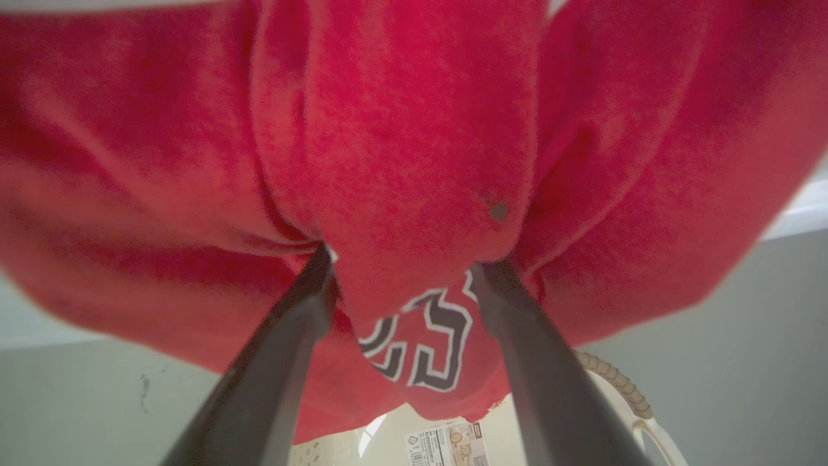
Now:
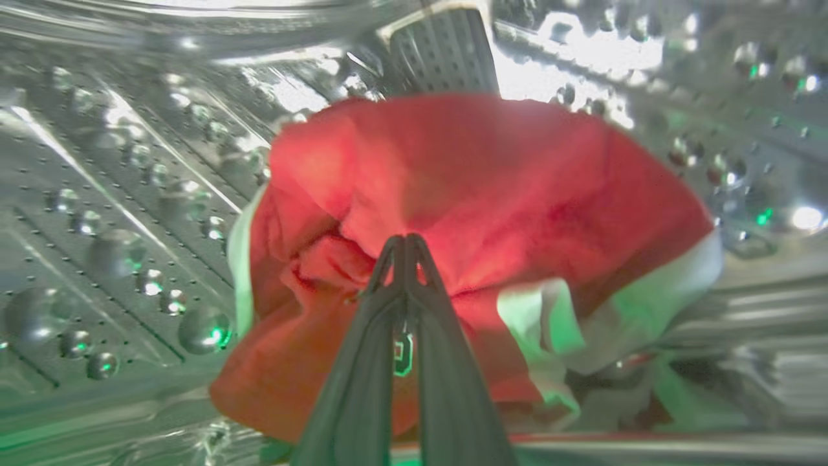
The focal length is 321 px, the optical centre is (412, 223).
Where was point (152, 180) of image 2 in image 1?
out of view
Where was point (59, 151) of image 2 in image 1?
out of view
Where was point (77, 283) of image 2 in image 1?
out of view
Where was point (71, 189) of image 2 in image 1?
out of view
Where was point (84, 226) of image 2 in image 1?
out of view
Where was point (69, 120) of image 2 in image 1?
out of view
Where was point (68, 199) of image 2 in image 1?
out of view
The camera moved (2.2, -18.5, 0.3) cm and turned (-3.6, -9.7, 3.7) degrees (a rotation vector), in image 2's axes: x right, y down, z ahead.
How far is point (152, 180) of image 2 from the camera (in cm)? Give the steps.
Same point in image 1: out of view, so can't triangulate
Depth ≈ 18.2 cm
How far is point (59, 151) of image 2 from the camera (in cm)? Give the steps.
Same point in image 1: out of view, so can't triangulate
Depth ≈ 16.6 cm
